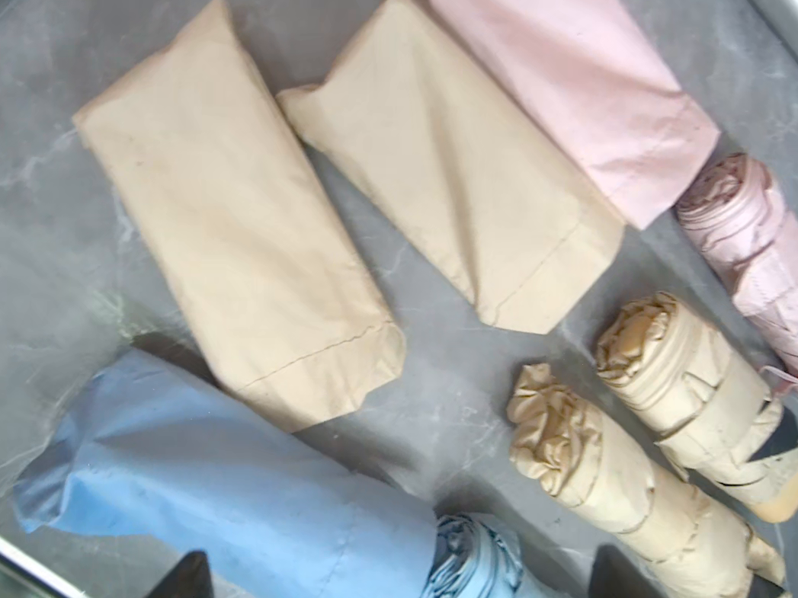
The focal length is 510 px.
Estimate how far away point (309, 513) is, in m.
0.213
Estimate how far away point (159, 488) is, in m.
0.191
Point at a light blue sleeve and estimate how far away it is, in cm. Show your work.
Pixel: (165, 461)
Opposite edges: (56, 430), (429, 569)
Size in the image = sqrt((429 - 56)^2 + (569 - 430)^2) = 398 px
True size: about 15.8 cm
Depth = focal length * true size / size in the image = 510 * 15.8 / 398 = 20.2 cm
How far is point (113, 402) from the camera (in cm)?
19.9
